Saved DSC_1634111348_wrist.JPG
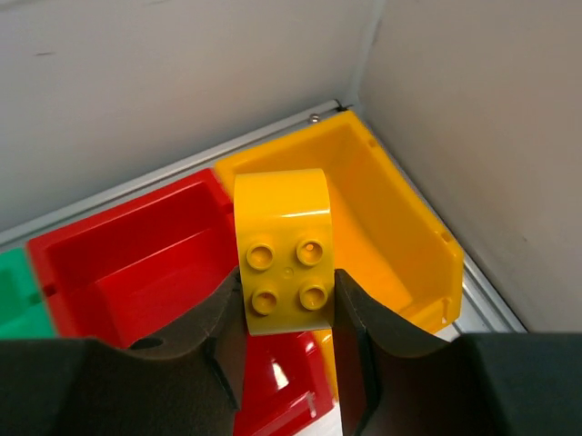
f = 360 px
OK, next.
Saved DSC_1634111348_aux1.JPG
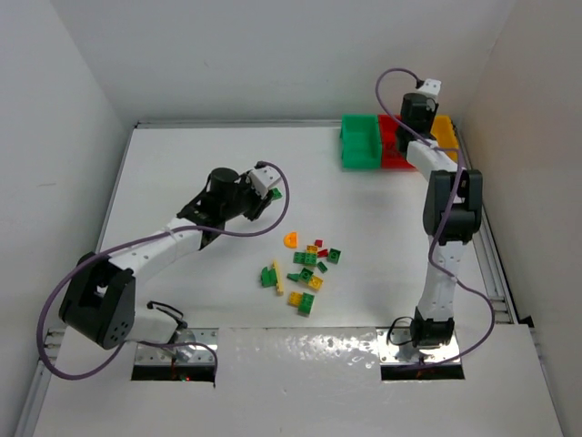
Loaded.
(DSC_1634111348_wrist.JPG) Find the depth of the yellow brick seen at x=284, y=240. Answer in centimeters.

11.7

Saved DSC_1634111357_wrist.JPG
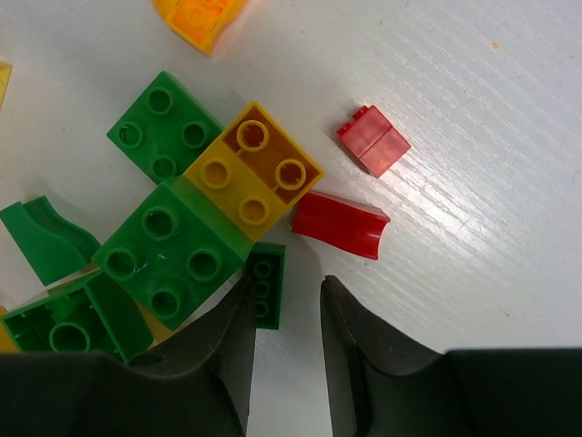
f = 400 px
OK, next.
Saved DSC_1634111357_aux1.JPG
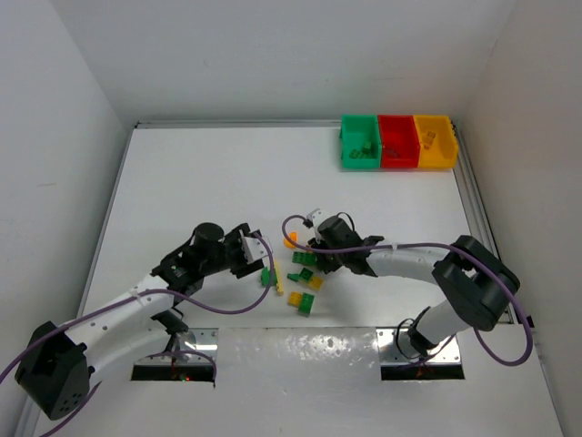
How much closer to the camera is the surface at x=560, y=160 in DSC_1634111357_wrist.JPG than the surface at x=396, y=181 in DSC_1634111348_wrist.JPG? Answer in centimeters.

11.9

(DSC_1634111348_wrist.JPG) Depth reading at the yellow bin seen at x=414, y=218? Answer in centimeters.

26.2

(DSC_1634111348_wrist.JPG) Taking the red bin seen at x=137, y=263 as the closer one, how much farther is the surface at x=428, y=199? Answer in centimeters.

12.6

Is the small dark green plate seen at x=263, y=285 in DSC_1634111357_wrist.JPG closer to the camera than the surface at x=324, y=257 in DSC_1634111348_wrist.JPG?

Nope

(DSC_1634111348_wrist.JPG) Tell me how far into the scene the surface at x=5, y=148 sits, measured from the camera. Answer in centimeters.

25.5

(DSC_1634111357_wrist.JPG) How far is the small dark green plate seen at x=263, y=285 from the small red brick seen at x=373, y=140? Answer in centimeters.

6.7

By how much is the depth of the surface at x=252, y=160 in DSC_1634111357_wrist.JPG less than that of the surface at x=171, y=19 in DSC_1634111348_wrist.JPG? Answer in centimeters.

12.1

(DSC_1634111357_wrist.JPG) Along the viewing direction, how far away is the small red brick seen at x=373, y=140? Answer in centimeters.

13.3

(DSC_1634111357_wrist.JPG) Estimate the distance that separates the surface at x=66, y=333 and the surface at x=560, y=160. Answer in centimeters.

18.3

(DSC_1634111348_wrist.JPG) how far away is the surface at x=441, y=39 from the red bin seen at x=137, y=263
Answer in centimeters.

31.4

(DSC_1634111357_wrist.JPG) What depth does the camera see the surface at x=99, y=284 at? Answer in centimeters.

12.2

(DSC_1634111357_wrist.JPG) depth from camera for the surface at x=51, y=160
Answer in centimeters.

15.3

